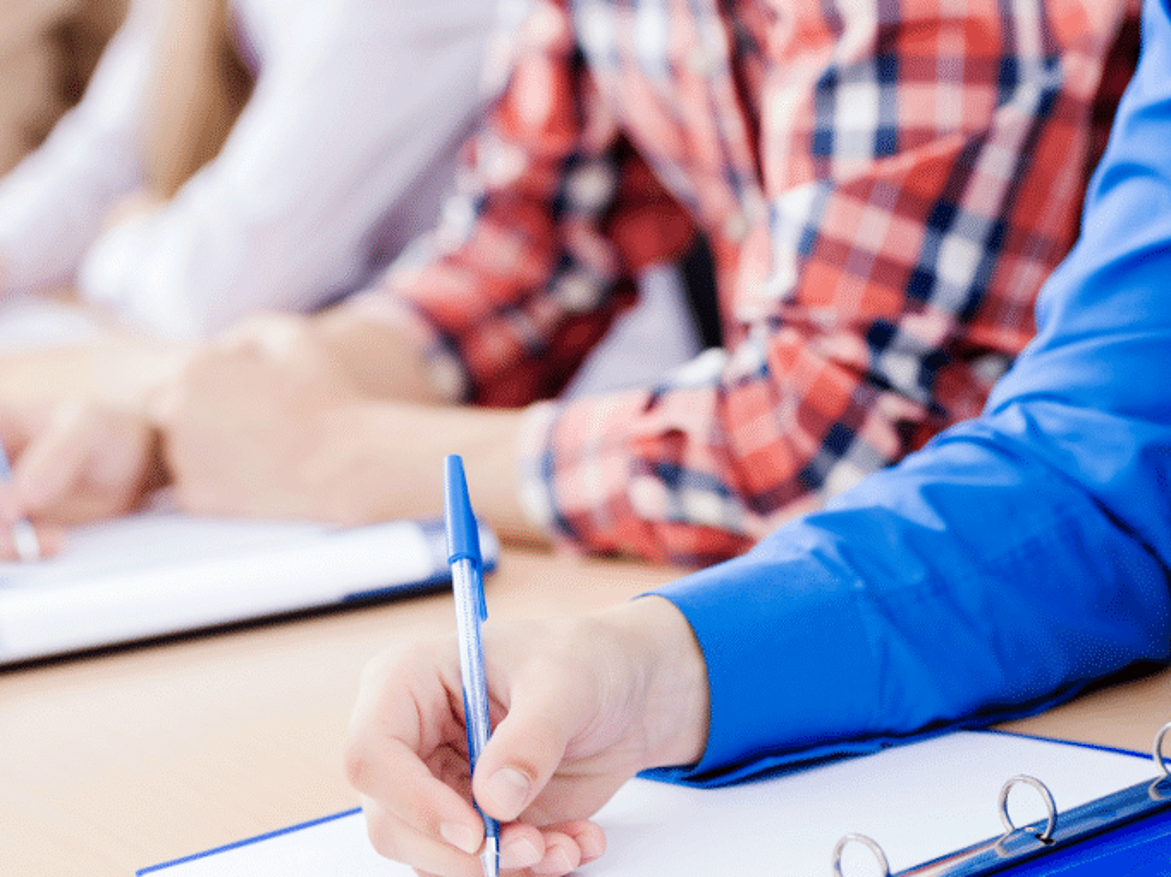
1. How wide must the gripper open to fit around the blue shirt cuff (centimeters)? Leave out the unit.
7.9
2. Find the depth of the blue shirt cuff. Answer in centimeters. Leave out the unit.
84.0
